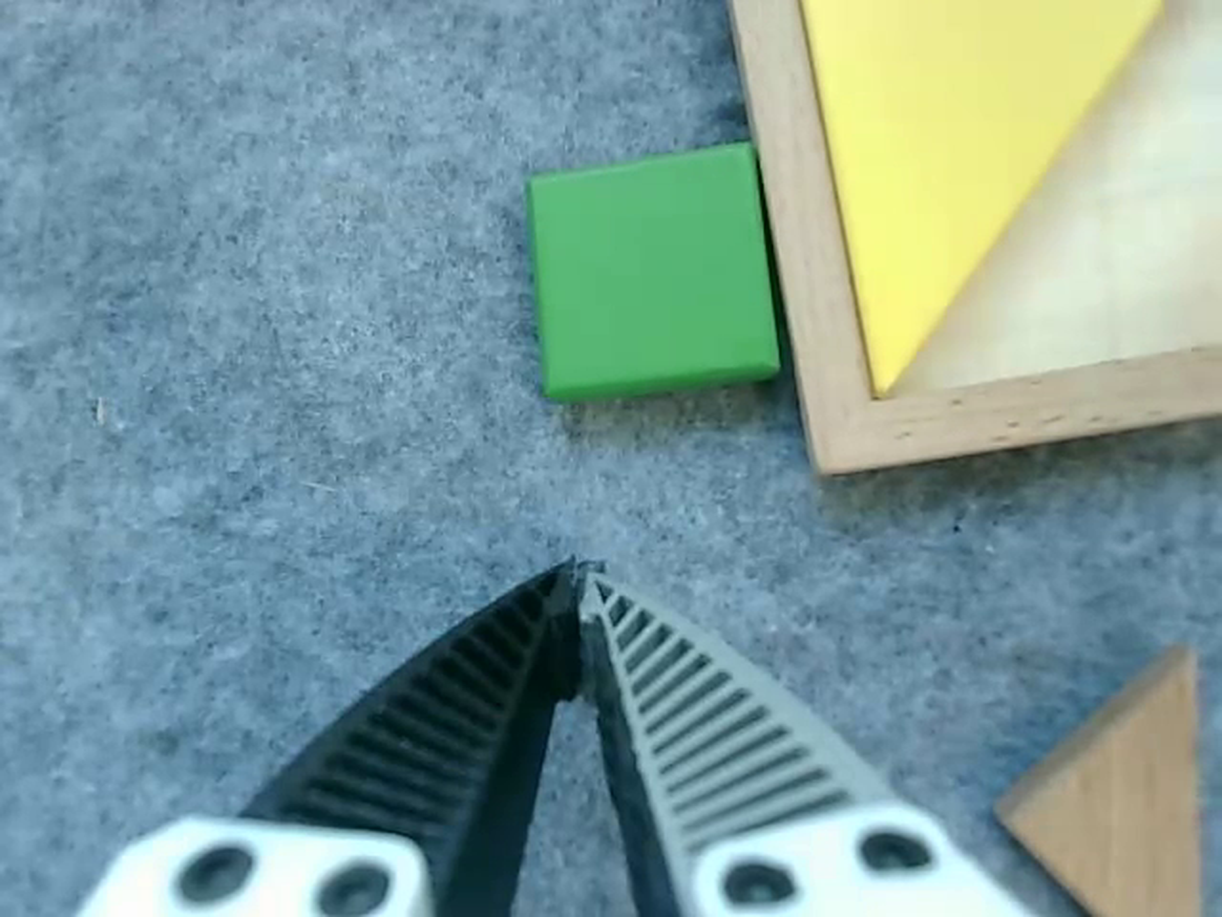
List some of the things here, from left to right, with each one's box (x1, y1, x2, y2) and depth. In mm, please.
green wooden block: [527, 143, 779, 401]; 123 mm
wooden tray: [729, 0, 1222, 474]; 123 mm
yellow triangle block: [802, 0, 1161, 394]; 121 mm
brown wooden triangle block: [997, 648, 1201, 917]; 113 mm

